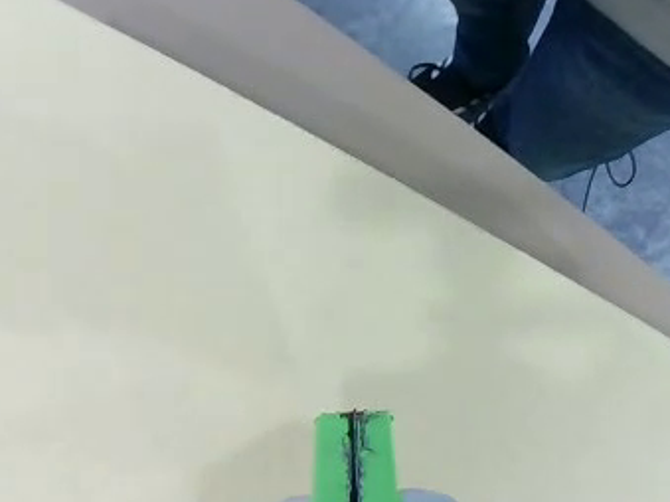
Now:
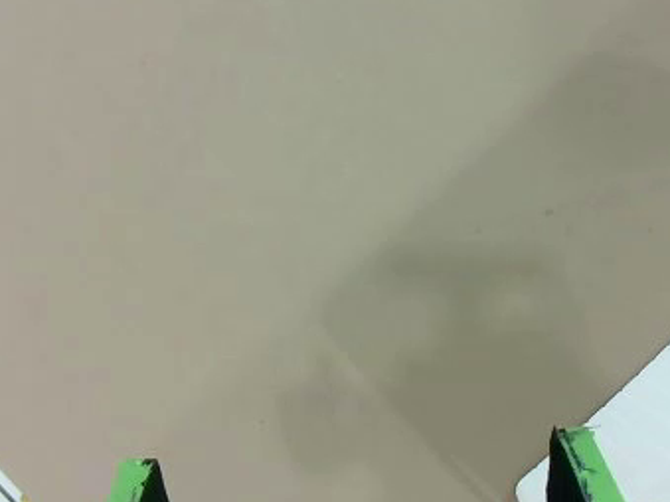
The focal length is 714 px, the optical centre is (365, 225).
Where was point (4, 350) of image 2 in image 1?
out of view
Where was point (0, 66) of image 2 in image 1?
out of view
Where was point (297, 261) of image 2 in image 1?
out of view
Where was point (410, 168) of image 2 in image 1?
out of view
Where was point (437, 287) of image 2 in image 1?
out of view
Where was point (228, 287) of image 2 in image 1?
out of view
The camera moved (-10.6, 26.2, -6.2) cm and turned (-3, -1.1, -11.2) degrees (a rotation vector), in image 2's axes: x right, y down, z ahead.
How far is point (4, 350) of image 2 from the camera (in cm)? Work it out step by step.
In image 1: out of view, so can't triangulate
Depth ≈ 36.5 cm
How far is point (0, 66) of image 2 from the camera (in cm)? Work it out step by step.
In image 1: out of view, so can't triangulate
Depth ≈ 36.2 cm
